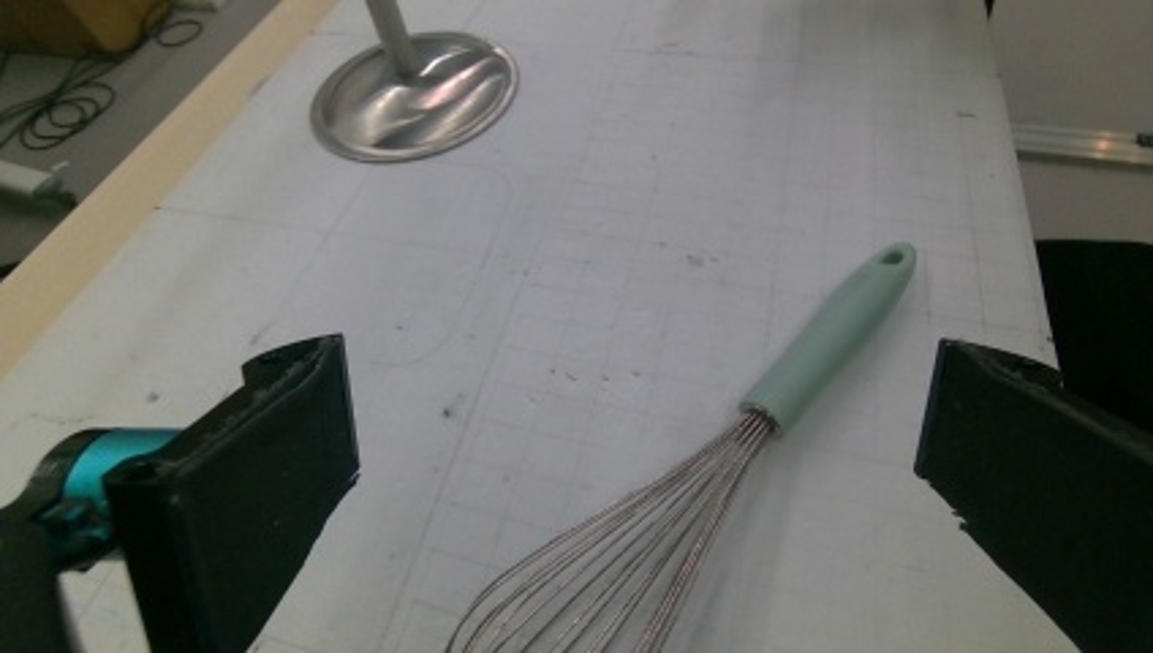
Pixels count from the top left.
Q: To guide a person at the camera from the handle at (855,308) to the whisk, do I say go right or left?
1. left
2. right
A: 1. left
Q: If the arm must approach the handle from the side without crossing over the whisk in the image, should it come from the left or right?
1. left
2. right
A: 2. right
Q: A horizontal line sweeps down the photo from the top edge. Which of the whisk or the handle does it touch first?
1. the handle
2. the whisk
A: 1. the handle
